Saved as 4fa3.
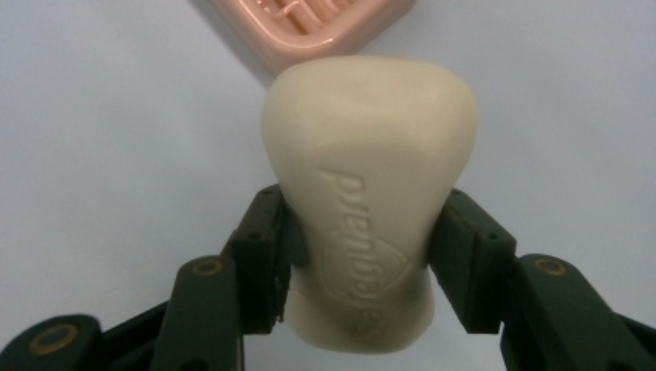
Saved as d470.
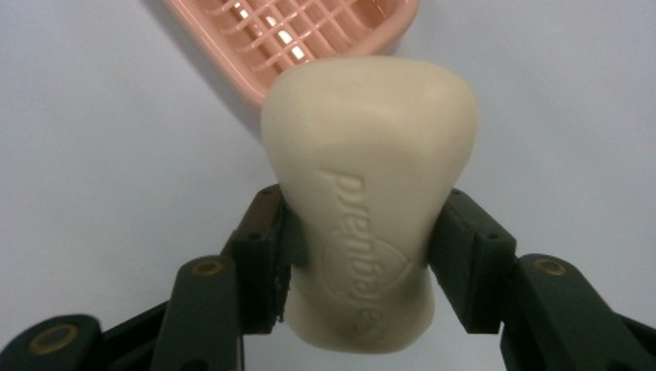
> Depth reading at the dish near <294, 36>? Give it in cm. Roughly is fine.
~15 cm
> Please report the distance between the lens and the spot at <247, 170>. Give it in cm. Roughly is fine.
~16 cm
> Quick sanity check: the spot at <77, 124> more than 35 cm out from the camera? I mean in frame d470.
nope
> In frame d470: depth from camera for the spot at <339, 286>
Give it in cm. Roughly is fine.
~9 cm
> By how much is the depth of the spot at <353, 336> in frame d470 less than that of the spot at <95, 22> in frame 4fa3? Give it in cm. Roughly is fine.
5 cm
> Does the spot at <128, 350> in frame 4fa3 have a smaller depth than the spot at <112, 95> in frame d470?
yep
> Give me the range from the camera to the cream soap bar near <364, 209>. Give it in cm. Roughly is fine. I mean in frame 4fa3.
~8 cm
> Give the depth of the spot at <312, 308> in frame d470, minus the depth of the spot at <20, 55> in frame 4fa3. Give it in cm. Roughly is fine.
-5 cm
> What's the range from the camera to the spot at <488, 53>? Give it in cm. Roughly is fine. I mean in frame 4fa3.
~16 cm
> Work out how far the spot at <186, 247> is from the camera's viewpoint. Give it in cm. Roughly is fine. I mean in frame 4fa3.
~16 cm
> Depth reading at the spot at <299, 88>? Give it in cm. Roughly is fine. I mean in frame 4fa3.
~8 cm
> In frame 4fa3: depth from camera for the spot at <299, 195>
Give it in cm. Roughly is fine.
~8 cm
